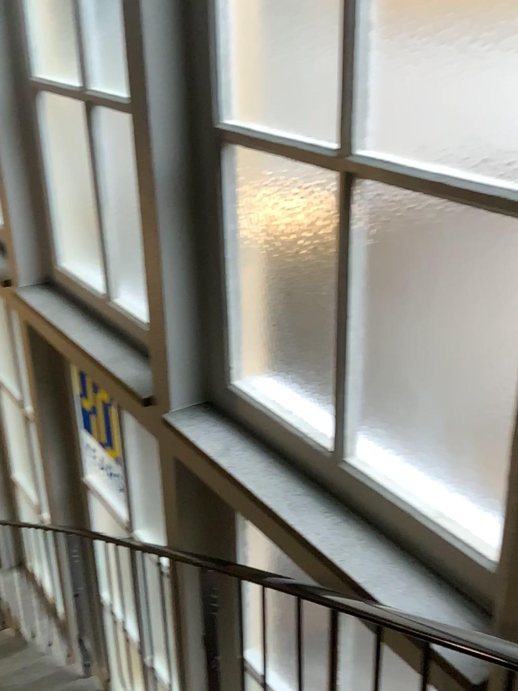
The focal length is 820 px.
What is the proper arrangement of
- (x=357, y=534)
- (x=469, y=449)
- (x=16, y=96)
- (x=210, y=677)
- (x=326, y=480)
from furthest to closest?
(x=16, y=96)
(x=210, y=677)
(x=326, y=480)
(x=357, y=534)
(x=469, y=449)

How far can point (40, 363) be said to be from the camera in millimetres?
4624

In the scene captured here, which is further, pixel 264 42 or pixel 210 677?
pixel 210 677

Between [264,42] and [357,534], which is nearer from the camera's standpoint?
[357,534]

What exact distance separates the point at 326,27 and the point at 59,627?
361cm

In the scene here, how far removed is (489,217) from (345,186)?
494mm

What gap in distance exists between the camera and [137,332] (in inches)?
142

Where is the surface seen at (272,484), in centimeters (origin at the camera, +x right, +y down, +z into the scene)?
(4, 43, 251)

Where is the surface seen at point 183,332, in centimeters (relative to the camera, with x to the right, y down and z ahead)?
(-26, -4, 289)

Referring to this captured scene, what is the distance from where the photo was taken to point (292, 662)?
3088 millimetres

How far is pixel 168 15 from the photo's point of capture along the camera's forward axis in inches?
98.2

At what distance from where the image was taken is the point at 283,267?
2810mm

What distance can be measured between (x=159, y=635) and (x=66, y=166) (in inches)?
88.7

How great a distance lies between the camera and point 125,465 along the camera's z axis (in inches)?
162

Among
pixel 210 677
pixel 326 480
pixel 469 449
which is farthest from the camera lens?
pixel 210 677

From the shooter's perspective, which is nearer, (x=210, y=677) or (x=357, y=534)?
(x=357, y=534)

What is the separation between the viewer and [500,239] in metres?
1.70

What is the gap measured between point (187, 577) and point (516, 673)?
1.95 metres

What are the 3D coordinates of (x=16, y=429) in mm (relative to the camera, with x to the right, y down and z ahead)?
(-1408, 493, 4817)

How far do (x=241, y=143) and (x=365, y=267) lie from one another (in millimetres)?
602

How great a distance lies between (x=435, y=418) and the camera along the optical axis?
2.02 m

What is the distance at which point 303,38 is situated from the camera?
8.21 feet

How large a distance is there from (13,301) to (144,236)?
175cm
